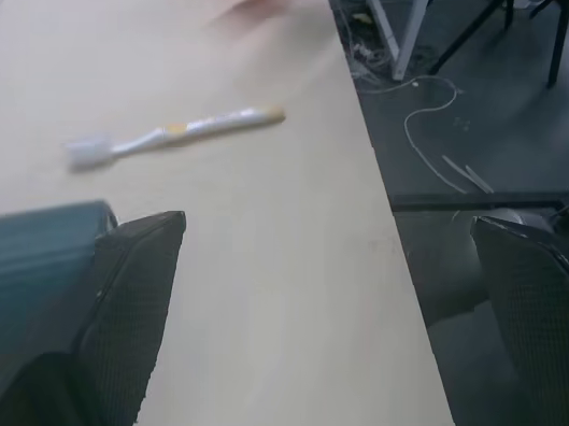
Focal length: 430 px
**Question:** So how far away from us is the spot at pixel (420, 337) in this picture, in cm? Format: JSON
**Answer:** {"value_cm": 25.2}

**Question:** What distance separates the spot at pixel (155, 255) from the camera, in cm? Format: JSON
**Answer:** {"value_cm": 8.5}

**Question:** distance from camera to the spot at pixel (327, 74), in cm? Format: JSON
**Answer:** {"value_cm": 40.2}

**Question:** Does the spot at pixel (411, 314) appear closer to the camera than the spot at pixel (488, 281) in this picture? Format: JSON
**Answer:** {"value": false}

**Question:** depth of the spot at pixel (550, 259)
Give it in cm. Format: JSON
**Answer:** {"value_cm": 7.3}

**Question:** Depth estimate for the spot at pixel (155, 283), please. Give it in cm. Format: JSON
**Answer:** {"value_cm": 8.4}

